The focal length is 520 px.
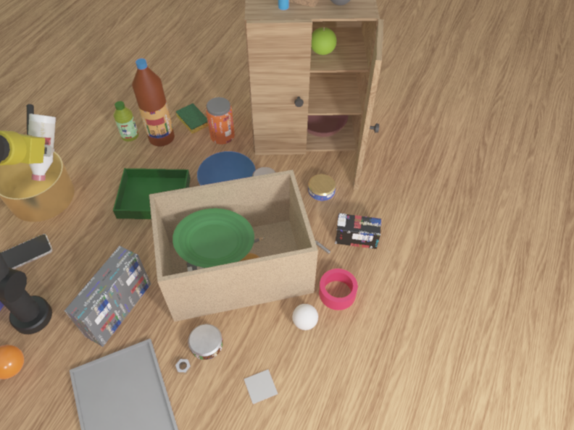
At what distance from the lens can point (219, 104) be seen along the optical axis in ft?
5.39

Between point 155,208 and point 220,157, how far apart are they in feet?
1.31

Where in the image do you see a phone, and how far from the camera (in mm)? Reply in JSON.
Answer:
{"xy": [27, 251], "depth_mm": 1481}

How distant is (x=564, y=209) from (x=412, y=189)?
460 mm

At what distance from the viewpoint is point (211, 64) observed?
1.98 meters

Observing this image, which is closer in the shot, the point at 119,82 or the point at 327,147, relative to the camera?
the point at 327,147

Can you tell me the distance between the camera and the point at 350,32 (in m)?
1.56

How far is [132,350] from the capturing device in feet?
4.32

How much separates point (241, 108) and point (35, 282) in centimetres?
88.0

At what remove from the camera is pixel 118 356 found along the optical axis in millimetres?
1308

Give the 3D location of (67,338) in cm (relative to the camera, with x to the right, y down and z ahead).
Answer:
(-56.6, 31.9, 133.8)

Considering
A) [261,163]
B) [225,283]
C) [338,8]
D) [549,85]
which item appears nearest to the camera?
[225,283]

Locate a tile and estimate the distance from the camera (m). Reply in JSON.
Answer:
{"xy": [260, 386], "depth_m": 1.264}

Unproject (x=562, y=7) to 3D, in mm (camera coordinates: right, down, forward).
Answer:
(1175, -887, 2210)

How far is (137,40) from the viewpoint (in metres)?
2.07

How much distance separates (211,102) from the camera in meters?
1.65

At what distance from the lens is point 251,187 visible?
1387 millimetres

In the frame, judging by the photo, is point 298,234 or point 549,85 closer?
point 298,234

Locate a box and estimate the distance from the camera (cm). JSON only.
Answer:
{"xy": [358, 231], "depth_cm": 144.6}

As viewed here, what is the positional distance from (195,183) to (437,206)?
75.7cm
